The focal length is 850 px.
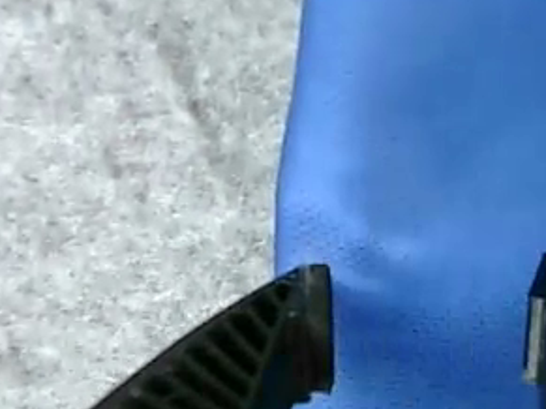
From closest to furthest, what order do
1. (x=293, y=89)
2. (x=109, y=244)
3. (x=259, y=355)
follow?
(x=259, y=355)
(x=293, y=89)
(x=109, y=244)

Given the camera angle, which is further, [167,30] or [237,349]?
[167,30]

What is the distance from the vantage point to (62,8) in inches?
5.43

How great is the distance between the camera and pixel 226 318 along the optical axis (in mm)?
115

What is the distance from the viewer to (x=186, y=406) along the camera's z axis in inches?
3.96

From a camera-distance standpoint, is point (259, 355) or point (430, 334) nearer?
point (259, 355)

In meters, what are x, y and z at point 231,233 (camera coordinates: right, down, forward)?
(-0.007, 0.005, 0.157)

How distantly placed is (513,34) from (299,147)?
0.038m

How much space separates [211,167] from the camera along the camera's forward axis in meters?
0.151

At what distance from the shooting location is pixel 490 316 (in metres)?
0.141

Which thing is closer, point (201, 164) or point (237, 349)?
point (237, 349)

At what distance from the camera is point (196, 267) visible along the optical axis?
0.532ft

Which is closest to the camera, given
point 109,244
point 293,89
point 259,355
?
point 259,355

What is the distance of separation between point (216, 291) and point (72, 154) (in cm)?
3.7

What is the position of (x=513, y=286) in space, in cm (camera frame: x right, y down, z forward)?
(3.9, 1.4, 13.8)

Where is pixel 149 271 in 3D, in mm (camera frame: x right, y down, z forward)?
(-23, 12, 164)

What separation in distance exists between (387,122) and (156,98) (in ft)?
0.130

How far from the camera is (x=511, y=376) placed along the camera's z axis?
0.476 ft

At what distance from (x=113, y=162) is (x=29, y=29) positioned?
2.6 cm

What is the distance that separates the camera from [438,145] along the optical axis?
131mm

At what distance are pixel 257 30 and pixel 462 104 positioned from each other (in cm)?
3.5

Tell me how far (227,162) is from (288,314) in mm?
41

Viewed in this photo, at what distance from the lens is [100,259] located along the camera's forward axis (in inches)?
6.44
